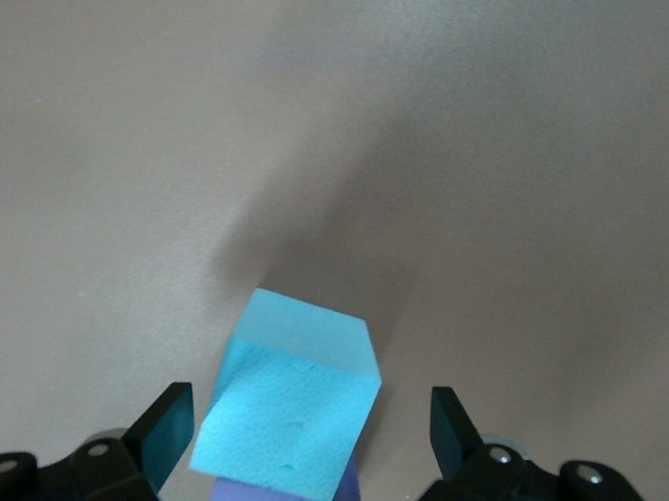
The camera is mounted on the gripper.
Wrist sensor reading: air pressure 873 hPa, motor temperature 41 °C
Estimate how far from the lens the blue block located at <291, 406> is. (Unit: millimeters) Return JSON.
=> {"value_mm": 153}
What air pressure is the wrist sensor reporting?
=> The wrist sensor reports an air pressure of 873 hPa.
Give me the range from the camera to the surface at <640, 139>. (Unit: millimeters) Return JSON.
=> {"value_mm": 198}
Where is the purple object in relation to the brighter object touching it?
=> Underneath it
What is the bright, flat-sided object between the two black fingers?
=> A light blue block
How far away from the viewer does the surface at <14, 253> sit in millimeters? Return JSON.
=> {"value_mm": 196}
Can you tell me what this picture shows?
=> A light blue block rests on a purple one between the black fingers of a gripper, above a plain greyish surface.
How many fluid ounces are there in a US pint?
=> 16 US fluid ounces
